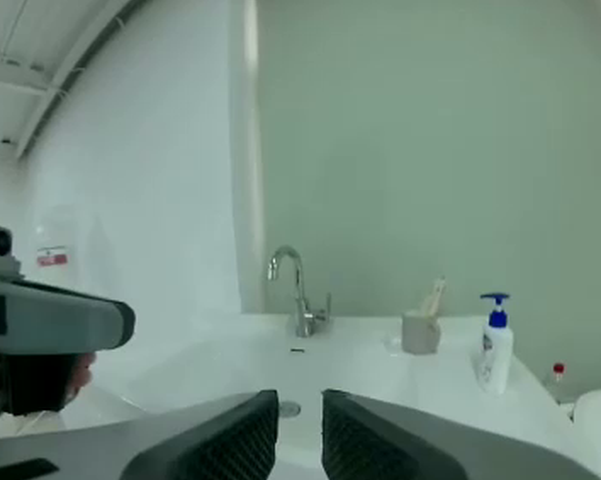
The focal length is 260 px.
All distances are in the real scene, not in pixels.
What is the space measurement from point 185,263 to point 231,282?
0.24 meters

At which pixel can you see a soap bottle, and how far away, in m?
(493,345), 0.361 m

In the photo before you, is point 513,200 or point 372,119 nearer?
point 513,200

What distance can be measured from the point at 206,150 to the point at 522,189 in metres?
1.11

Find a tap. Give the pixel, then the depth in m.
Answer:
(303, 324), 0.712 m

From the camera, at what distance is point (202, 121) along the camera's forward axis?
0.94 m

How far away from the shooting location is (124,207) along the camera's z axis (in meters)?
1.17

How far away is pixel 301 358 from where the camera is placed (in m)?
0.60

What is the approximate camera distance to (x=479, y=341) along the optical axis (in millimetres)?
541

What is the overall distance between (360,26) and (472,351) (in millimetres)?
1168

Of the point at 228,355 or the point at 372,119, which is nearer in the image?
the point at 228,355

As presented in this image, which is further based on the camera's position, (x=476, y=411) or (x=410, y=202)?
(x=410, y=202)

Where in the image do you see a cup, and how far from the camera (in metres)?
[421,331], 0.557 metres

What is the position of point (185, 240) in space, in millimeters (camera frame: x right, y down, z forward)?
(-462, -3, 981)

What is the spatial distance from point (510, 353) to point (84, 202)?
212.6 cm

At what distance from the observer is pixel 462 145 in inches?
28.48

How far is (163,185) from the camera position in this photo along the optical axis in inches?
40.68

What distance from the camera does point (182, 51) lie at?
999mm

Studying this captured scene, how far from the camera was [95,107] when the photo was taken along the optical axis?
1375 millimetres

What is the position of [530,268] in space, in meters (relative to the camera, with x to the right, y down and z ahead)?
(0.729, 0.081, 0.642)
